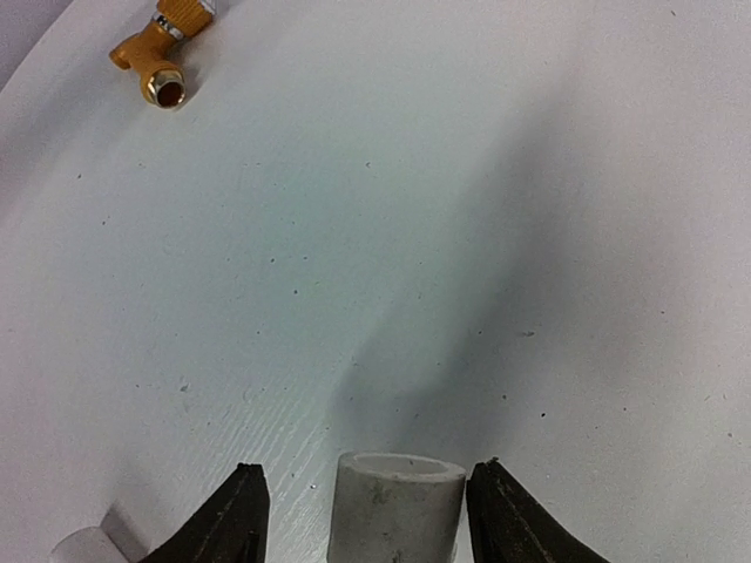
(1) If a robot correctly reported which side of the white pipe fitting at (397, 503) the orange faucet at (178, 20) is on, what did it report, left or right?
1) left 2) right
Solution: 1
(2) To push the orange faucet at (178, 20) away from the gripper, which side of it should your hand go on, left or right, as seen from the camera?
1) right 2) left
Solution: 1
